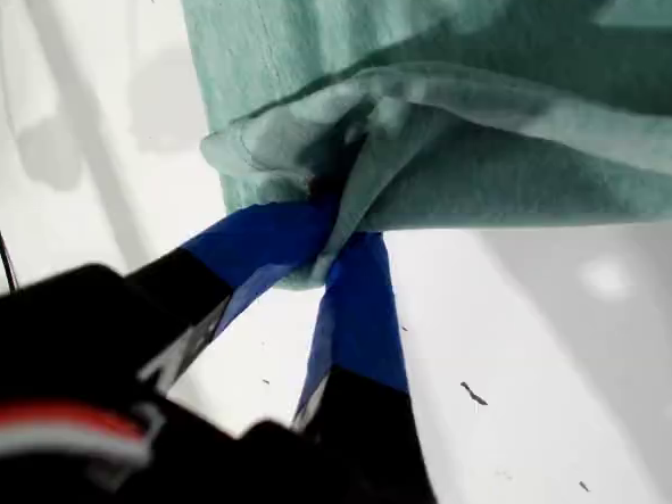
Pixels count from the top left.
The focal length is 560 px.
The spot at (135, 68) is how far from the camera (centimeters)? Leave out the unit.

25.2

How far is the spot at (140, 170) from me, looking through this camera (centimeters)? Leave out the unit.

28.8

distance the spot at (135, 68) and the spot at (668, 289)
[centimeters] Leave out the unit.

22.5

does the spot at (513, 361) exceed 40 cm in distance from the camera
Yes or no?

No

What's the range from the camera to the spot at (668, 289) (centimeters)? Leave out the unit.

14.8

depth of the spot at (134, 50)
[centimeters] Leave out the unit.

24.6

